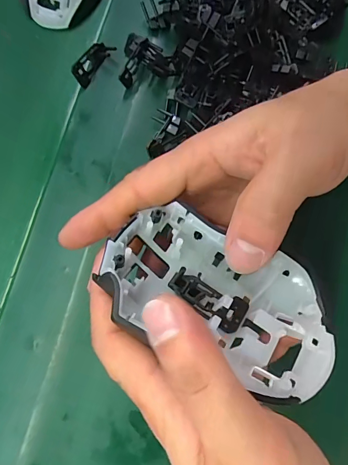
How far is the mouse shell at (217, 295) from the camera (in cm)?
17.6
